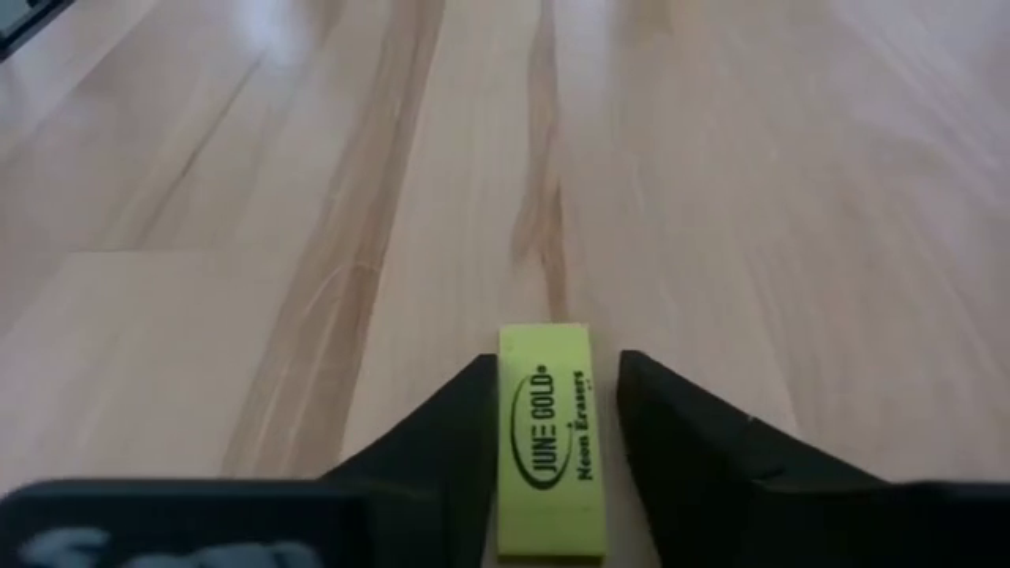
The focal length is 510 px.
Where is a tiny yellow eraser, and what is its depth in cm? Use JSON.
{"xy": [556, 505], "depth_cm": 7.9}
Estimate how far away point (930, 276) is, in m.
0.100
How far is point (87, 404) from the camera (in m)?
0.091
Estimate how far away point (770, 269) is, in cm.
10.2
